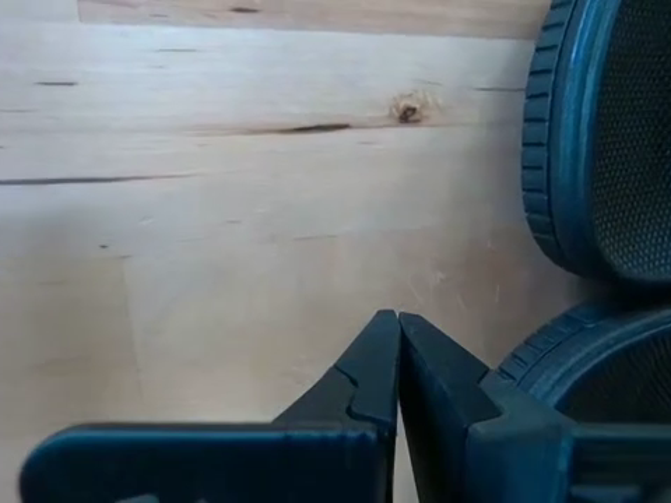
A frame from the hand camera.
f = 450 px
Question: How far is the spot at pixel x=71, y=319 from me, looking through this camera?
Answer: about 9 cm

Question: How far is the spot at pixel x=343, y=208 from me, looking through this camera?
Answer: about 10 cm

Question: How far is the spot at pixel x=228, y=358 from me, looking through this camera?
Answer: about 10 cm

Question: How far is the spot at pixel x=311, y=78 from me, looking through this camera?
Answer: about 10 cm

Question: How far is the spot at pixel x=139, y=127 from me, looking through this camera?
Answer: about 9 cm

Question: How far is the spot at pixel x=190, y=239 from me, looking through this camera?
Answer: about 10 cm

